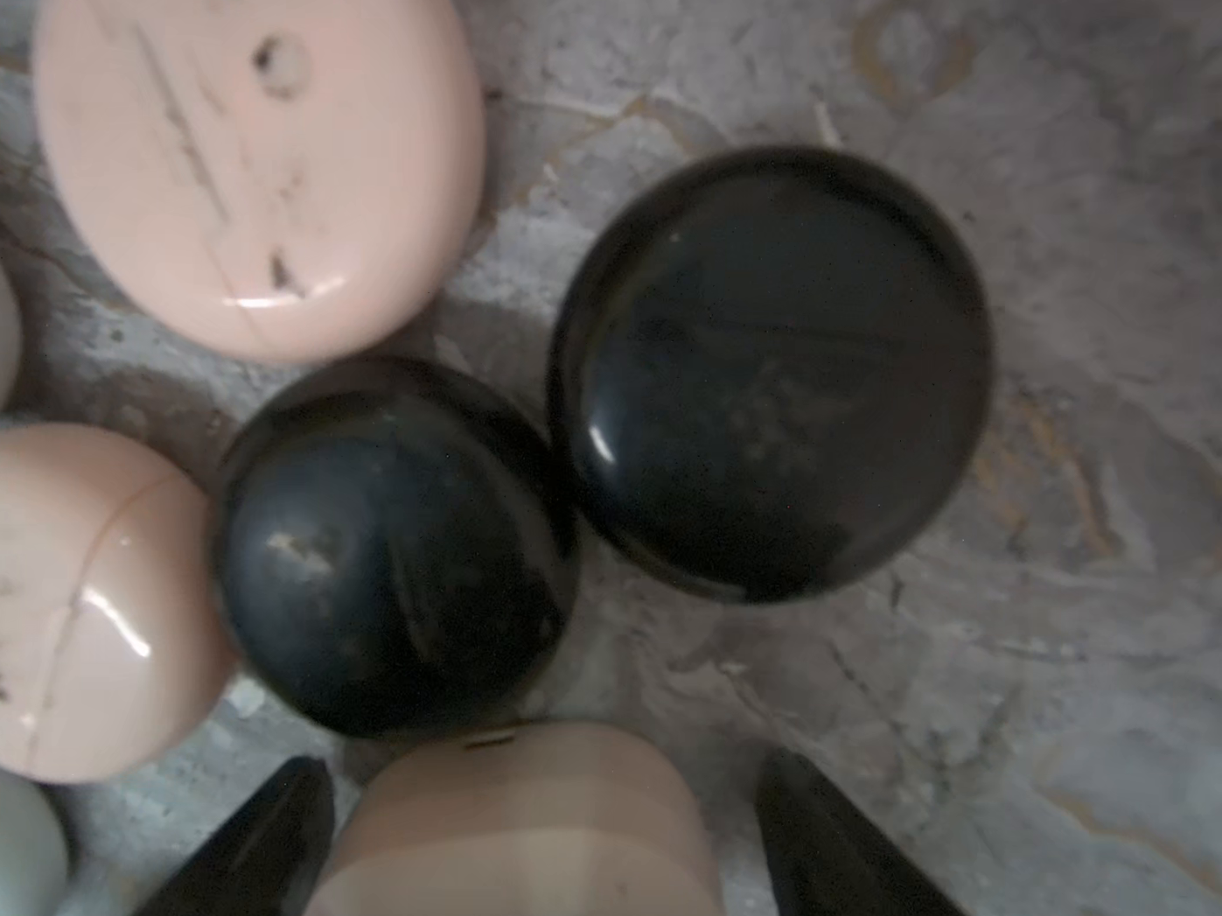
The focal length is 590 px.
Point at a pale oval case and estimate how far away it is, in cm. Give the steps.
Position in the image: (57, 650)
Opposite edges: (16, 429), (77, 781)
Size in the image = √((77 - 16)² + (781 - 429)²) = 357 px
Real size ≈ 4.7 cm
Distance = focal length · real size / size in the image = 590 · 4.7 / 357 = 7.8 cm
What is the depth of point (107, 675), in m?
0.078
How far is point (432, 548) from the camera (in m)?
0.070
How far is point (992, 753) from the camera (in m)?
0.092
